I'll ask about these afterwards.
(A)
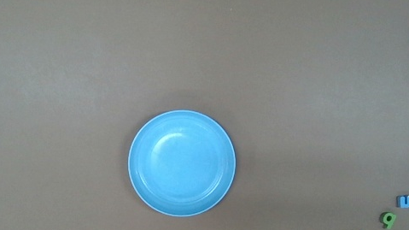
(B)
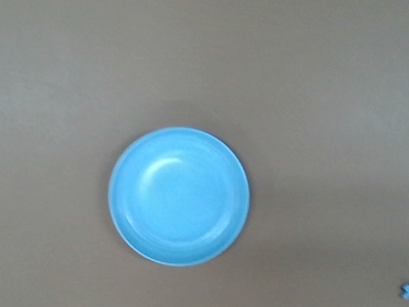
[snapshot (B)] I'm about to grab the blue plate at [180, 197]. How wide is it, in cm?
Roughly 20.2 cm
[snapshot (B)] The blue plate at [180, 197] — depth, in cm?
Roughly 62.6 cm
